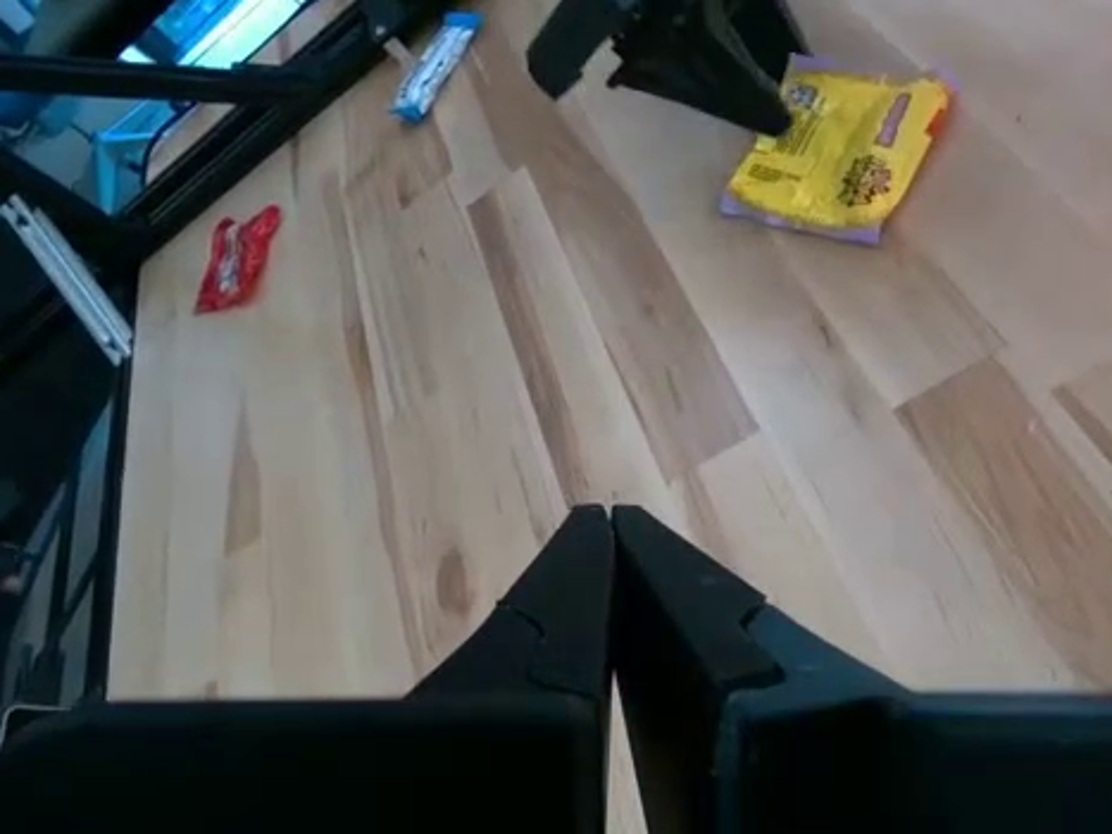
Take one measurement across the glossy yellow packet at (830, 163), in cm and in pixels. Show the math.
True size ≈ 7.5 cm
Edge pixels: (799, 227), (874, 76)
Apparent size = √((874 - 799)² + (227 - 76)²) = 169 px
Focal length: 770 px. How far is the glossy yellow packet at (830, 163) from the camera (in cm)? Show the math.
Depth = focal length · true size / apparent size = 770 · 7.5 / 169 = 34.2 cm
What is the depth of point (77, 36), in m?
0.946
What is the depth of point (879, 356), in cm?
29.0
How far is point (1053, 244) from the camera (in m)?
0.272
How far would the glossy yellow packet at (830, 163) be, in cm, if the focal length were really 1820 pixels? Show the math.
Depth = focal length · true size / apparent size = 1820 · 7.5 / 169 = 80.8 cm
